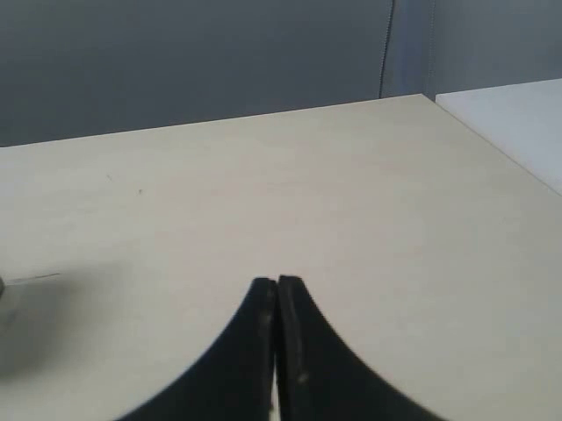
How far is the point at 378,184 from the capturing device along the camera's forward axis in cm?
48.9

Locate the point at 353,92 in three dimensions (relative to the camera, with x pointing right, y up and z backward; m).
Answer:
(0.152, 0.205, -0.894)

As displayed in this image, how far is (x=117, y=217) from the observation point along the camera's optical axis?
46.3 cm

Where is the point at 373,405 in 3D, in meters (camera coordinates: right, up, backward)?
(0.013, -0.031, -0.063)

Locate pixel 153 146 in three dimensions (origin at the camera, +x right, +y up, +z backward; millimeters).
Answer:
(-174, 62, -596)

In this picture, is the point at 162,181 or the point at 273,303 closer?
the point at 273,303

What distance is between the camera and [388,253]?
0.395 m

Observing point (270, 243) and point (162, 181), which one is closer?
point (270, 243)

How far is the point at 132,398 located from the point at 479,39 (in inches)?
32.00

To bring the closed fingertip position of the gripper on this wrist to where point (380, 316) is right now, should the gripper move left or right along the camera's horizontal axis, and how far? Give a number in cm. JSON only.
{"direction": "right", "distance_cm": 7.9}

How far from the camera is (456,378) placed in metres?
0.292

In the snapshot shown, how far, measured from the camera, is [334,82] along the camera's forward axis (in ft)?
2.869

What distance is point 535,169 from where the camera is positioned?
49.9cm

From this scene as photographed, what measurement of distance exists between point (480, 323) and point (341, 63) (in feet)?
2.090

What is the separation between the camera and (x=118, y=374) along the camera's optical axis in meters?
0.307

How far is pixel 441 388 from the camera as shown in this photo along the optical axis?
286 millimetres

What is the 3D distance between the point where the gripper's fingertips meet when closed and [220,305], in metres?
0.246

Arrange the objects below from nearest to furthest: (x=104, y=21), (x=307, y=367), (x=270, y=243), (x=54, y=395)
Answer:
1. (x=307, y=367)
2. (x=54, y=395)
3. (x=270, y=243)
4. (x=104, y=21)

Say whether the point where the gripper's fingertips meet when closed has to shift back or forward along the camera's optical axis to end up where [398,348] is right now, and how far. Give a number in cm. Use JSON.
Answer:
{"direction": "forward", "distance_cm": 19.2}

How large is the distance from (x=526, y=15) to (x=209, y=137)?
58.3 centimetres

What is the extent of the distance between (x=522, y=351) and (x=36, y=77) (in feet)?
2.772

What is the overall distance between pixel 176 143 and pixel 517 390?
477 millimetres

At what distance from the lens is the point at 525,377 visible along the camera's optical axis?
0.289 m

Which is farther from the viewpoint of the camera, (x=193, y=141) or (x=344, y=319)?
(x=193, y=141)

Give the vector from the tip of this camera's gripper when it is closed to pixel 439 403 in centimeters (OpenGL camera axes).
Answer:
(10.2, -10.3, -15.8)

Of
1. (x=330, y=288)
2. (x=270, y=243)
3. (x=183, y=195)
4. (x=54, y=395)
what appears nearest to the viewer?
(x=54, y=395)

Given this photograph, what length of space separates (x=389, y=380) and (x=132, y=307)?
20.8 cm
